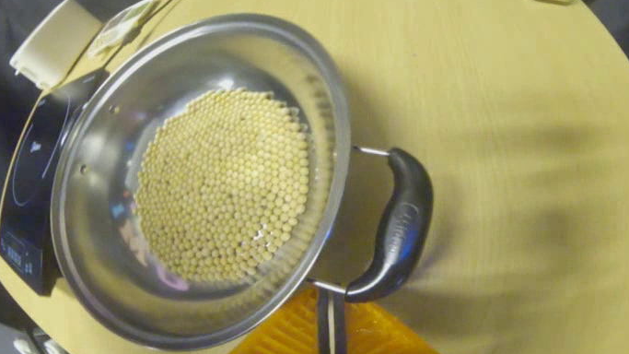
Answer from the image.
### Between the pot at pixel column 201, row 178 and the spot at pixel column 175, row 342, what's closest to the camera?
The spot at pixel column 175, row 342

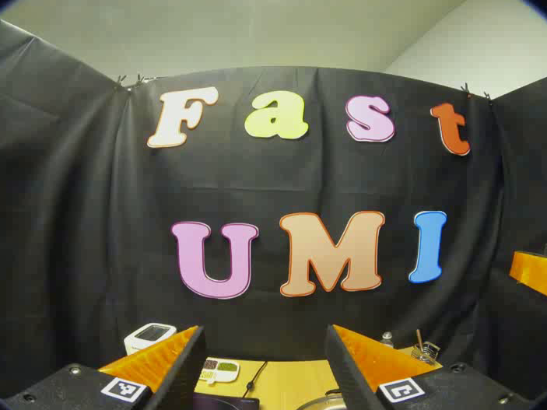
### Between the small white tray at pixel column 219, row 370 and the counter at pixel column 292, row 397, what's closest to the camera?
The counter

